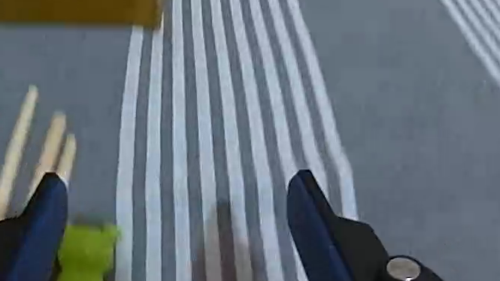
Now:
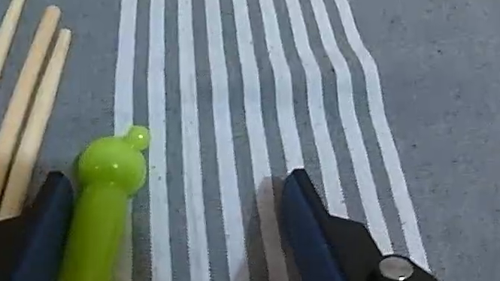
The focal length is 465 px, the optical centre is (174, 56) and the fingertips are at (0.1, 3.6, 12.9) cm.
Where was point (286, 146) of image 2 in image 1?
[268, 257]
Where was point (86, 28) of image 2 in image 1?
[90, 134]
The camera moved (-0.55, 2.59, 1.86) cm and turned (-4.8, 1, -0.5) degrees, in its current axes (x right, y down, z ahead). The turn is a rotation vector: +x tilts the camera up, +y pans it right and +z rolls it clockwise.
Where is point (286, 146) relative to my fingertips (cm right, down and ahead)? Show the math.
In image 1: (268, 257)
Lens distortion: too large to triangulate
Depth by eye ≈ 13.5 cm
Right of the camera ≈ 3.4 cm
Down from the camera ≈ 2.7 cm
Offset = (right, down, depth) − fingertips = (3.4, 2.7, 13.5) − (0.1, 3.6, 12.9) = (3.3, -0.9, 0.6) cm
Between the fingers? maybe
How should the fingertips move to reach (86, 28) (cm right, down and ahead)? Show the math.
In image 1: (90, 134)
Lens distortion: small
With the camera's turn undone = (90, 134) rotated by (4.8, -1, 0.5) degrees = (82, 94)
Shift in y = 94 − 28 = 66 px
Pixels from centre = 94 − 56 = 38 px
Depth = (focal length × move down − pixels from centre × move ahead) / shift = (465 × 2.59 − 38 × 1.86) / 66 = (1204.35 − 70.68) / 66 = 1133.67 / 66 = 17.2 cm
Right of the camera = (x − centre x) × depth / focal length = (86 − 174) × 17.2 / 465 = -3.3 cm
Down from the camera = (y − centre y) × depth / focal length = (28 − 56) × 17.2 / 465 = -1.0 cm
Offset = (right, down, depth) − fingertips = (-3.3, -1.0, 17.2) − (0.1, 3.6, 12.9) = (-3.4, -4.6, 4.3) cm
Between the fingers? no
